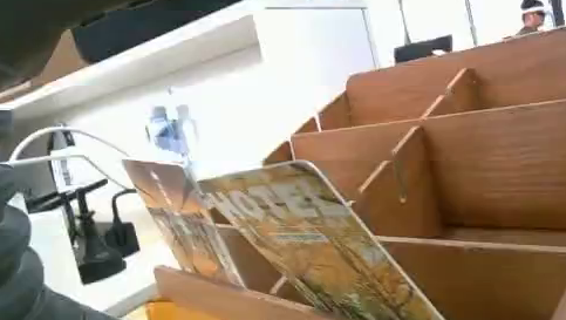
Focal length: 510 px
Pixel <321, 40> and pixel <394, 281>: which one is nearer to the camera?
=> Looks like pixel <394, 281>.
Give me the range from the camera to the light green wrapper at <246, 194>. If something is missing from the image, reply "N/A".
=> N/A
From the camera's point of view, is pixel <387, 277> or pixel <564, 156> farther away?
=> Pixel <564, 156> is more distant.
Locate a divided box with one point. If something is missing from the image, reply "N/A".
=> <520, 183>
